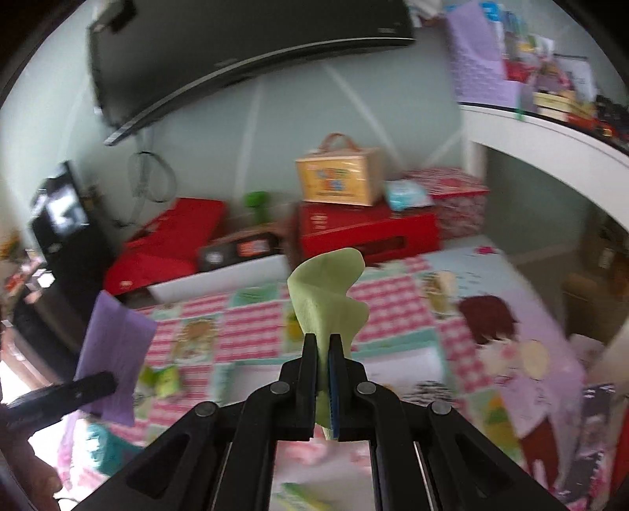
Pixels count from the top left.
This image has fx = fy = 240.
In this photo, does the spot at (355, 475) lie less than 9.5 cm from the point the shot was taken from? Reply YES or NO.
NO
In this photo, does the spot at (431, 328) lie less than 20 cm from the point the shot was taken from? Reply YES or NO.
NO
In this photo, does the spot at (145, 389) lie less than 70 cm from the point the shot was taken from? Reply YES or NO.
YES
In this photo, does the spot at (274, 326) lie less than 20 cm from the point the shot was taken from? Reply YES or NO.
NO
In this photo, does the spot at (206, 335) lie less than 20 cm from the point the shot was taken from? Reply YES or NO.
NO
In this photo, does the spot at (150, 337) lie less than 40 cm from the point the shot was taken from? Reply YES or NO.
YES
